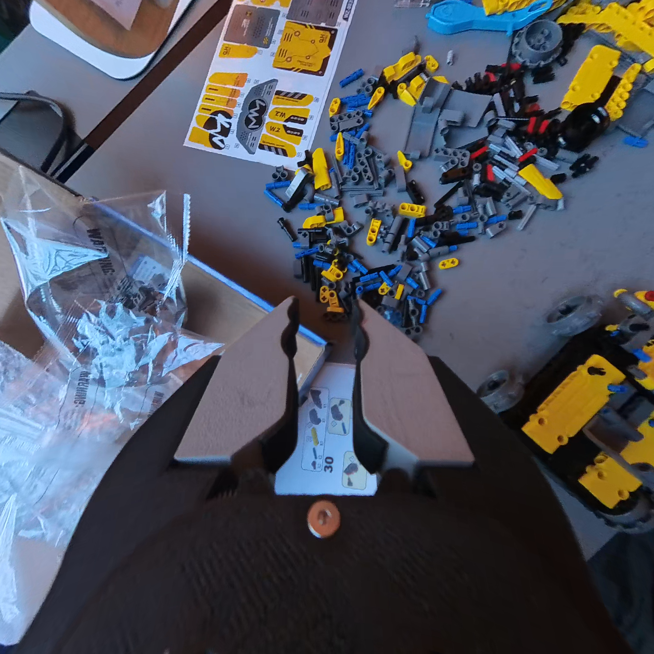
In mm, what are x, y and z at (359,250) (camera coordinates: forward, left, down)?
(252, -30, -70)

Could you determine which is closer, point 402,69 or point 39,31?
point 402,69

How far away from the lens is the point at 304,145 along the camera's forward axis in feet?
0.87

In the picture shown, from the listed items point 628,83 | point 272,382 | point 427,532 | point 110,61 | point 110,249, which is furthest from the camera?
point 110,61

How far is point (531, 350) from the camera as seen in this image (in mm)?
230

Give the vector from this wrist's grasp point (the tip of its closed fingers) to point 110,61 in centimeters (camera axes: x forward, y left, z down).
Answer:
(13.8, 22.9, -26.6)

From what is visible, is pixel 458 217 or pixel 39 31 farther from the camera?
pixel 39 31

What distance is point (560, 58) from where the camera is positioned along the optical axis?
9.61 inches

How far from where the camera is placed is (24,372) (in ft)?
0.70

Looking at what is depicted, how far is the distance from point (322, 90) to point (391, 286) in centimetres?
20.6

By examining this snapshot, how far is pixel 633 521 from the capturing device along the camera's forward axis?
182mm

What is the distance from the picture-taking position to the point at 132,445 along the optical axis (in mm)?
66

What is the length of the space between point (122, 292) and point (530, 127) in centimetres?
36.8

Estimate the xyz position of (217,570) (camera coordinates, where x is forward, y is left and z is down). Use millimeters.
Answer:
(44, 17, 39)

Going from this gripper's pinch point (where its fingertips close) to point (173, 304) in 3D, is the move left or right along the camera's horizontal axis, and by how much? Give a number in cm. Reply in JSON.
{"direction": "left", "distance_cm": 12.3}

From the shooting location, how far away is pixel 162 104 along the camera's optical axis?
28.4cm

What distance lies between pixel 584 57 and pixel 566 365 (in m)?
0.28

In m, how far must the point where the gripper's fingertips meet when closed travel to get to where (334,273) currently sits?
0.10

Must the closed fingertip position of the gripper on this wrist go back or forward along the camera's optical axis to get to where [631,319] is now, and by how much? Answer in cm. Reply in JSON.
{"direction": "forward", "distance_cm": 3.7}

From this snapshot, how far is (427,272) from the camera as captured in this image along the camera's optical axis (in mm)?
245

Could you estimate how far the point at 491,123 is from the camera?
23.6 cm

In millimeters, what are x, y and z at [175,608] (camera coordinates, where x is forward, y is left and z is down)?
(40, 22, 41)

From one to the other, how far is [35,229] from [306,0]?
0.33 m

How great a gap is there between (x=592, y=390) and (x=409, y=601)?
0.22 metres

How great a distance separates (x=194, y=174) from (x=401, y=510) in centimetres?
32.6

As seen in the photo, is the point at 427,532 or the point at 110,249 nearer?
the point at 427,532

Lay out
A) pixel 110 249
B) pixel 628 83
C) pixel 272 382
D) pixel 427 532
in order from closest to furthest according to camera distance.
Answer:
pixel 427 532 < pixel 272 382 < pixel 110 249 < pixel 628 83
